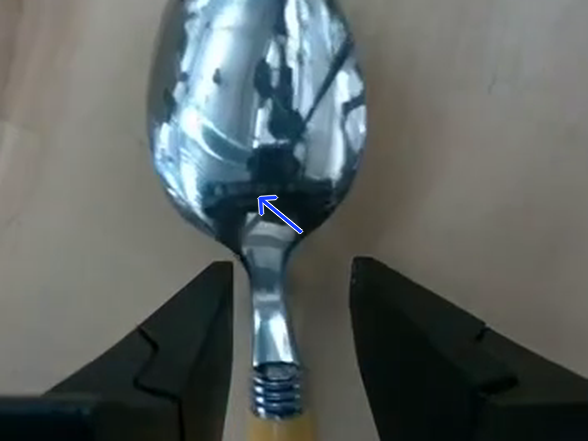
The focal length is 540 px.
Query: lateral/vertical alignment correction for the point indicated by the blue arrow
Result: The horizontal and vertical correction to target the point indicated by the blue arrow is 0.7 cm to the left and 2.1 cm up.
